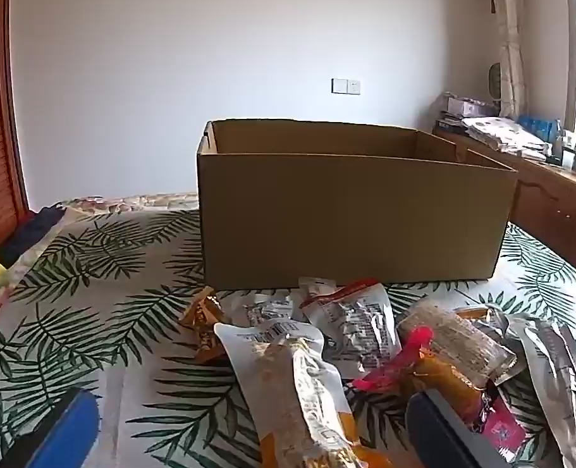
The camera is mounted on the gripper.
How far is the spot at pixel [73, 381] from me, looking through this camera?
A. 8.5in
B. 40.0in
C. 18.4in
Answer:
A. 8.5in
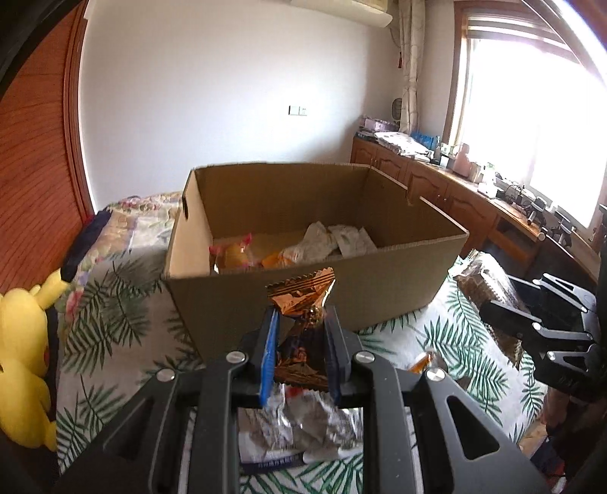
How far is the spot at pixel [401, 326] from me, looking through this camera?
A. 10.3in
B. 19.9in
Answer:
A. 10.3in
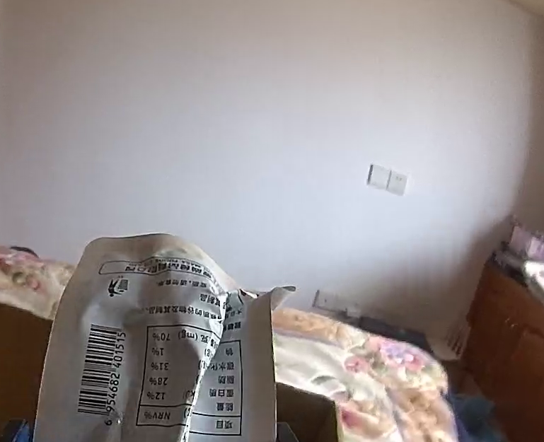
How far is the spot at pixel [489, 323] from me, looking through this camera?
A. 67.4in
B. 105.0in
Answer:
A. 67.4in
